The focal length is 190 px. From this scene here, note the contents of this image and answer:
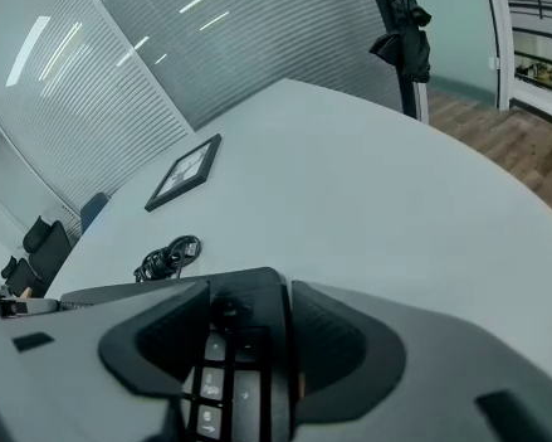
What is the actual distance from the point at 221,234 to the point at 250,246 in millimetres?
40

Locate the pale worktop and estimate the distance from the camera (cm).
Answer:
(409, 202), 11.1 cm

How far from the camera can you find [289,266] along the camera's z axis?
124 mm

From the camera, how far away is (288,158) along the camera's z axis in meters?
0.209

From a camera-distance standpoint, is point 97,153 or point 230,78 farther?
point 97,153

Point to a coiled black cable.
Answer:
[167,255]

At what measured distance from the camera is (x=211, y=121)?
686mm

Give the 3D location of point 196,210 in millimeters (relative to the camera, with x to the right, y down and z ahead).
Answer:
(-102, -11, 229)

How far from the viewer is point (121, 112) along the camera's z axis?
1.863 feet

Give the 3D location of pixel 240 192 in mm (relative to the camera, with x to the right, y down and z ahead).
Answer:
(-40, -33, 210)

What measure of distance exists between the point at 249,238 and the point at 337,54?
0.817 metres

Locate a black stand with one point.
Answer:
(396,13)

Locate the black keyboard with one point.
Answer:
(226,403)

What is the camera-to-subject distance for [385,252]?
0.333ft

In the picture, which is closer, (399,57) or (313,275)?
(313,275)

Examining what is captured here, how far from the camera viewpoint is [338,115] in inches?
8.64

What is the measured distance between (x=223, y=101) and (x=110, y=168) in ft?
2.307

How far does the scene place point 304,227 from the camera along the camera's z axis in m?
0.138

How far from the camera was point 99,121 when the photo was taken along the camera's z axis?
564 mm

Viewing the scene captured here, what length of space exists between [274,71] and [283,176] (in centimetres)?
65.4

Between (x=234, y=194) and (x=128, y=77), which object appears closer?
(x=234, y=194)
